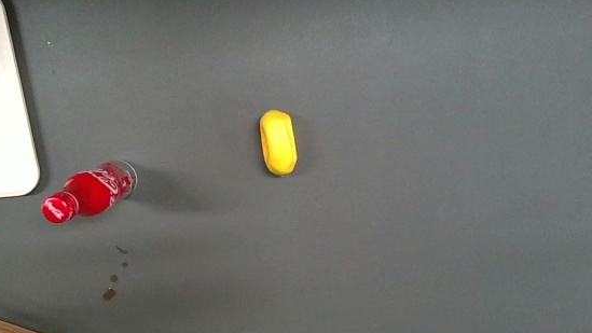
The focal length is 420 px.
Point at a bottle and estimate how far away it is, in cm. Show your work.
Location: (92, 191)
Opposite edges: (81, 171), (97, 214)
Size in the image = sqrt((97 - 81)**2 + (214 - 171)**2) = 46 px
Real size ~ 5.1 cm
Distance from the camera = focal length * real size / size in the image = 420 * 5.1 / 46 = 46.6 cm
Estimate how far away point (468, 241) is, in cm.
59.5
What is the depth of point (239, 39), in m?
0.527
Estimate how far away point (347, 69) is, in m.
0.536
